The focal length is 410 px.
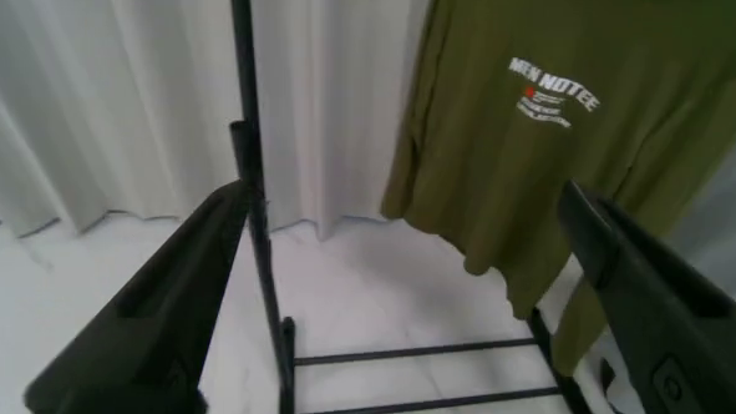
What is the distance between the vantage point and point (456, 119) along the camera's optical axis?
25.30 inches

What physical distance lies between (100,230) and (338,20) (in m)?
0.994

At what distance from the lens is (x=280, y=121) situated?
1.209 meters

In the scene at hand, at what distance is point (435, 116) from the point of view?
0.695 m

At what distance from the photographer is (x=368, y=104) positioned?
3.933ft

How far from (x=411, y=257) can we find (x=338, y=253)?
24.1 centimetres

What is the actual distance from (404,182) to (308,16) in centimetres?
52.5

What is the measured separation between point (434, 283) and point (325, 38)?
779 millimetres

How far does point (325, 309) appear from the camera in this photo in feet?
3.766

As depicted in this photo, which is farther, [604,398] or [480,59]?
[604,398]

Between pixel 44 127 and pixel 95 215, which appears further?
pixel 95 215

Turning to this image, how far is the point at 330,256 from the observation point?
1296mm

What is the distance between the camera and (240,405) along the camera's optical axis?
0.935 m

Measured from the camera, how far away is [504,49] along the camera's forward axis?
54.9 centimetres

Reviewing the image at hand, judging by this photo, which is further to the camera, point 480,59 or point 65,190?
point 65,190

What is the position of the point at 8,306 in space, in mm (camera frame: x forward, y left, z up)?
(1062, 959, -264)

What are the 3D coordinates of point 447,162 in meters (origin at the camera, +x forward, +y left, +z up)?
(0.711, -0.140, 0.077)

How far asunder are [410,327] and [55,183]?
1.092m

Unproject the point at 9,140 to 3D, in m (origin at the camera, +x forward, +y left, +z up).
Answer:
(1.061, 0.958, 0.179)

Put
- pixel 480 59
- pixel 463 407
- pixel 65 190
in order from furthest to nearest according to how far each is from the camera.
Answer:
pixel 65 190
pixel 463 407
pixel 480 59

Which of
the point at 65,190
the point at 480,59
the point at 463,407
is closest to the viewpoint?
the point at 480,59

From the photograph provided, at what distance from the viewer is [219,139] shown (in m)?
1.235

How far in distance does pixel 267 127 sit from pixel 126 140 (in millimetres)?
398
